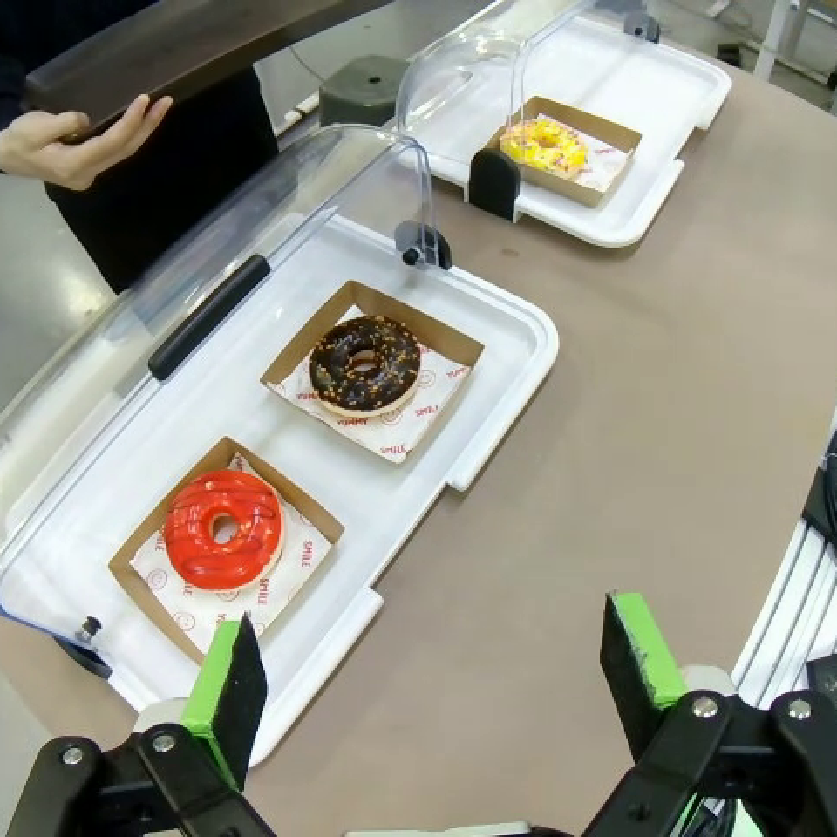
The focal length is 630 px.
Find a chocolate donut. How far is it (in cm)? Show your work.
Location: (365, 365)
Opposite edges: (311, 366), (419, 366)
Apparent size = 419 - 311 = 108 px
Real size: about 9.0 cm
Depth = focal length * real size / apparent size = 630 * 9.0 / 108 = 52.5 cm
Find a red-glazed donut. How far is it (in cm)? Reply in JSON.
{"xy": [213, 565], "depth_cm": 43.8}
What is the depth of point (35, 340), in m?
1.766
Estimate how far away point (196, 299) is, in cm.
35.2
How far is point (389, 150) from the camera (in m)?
0.414
